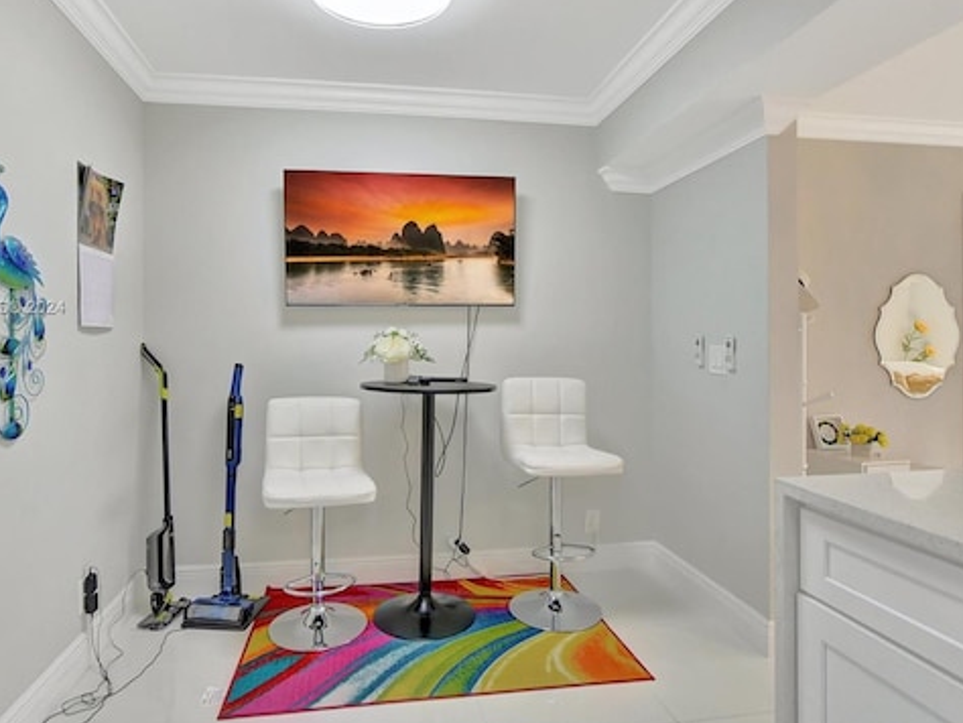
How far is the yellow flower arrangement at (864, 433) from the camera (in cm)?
330.5
